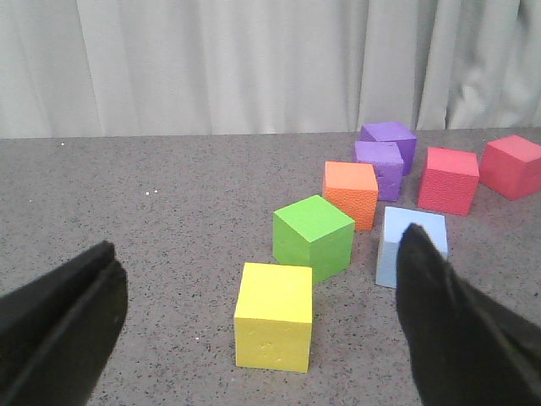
Query: Is the sign of range_to(the block at (x=273, y=312)) minus range_to(the orange cube at (x=350, y=183)) positive or negative?
Result: Negative.
Query: If the gripper ignored the item closer to the image's top edge, which of the orange cube at (x=350, y=183) or the block at (x=273, y=312) would it pick?
Result: The block.
